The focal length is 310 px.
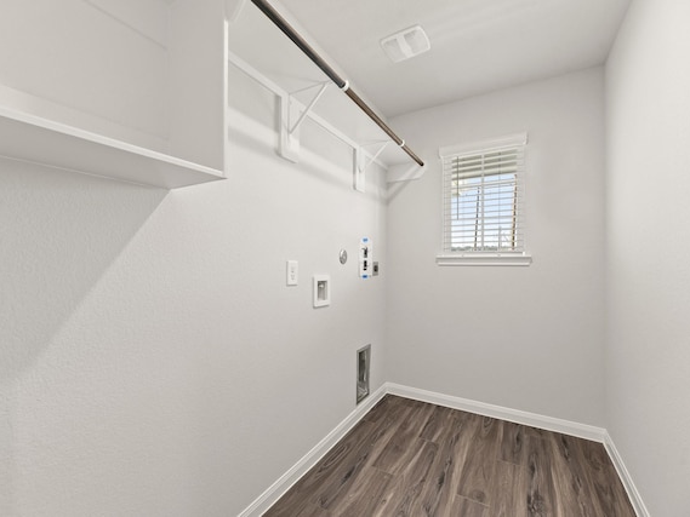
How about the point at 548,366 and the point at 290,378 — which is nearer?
the point at 290,378

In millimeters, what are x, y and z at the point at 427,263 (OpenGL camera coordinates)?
(700, -42, -2682)

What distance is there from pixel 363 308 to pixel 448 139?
155 centimetres

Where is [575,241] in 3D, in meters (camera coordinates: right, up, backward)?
(1.59, 0.12, -2.20)

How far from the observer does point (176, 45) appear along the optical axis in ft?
3.27

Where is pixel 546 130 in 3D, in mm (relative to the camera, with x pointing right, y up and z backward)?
(1446, 926, -2286)

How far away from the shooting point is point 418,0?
5.11 feet

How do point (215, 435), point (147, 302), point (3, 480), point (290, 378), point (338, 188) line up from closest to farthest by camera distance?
point (3, 480), point (147, 302), point (215, 435), point (290, 378), point (338, 188)

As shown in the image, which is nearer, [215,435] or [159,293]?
[159,293]

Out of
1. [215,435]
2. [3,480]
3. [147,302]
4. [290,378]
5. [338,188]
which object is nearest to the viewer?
[3,480]

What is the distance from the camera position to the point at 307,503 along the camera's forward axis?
5.06ft

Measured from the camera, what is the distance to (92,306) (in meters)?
0.86

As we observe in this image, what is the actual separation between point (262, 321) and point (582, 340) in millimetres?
2149

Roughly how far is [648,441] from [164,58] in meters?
2.47

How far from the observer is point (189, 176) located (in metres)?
0.89

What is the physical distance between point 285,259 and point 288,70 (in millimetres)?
879

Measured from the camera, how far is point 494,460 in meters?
1.90

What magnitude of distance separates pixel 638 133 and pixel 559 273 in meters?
0.99

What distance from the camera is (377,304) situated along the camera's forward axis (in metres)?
2.69

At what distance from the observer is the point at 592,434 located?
7.04 ft

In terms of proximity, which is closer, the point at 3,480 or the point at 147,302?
the point at 3,480

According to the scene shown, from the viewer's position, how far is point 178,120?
0.98 m

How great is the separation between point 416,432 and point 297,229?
165 centimetres
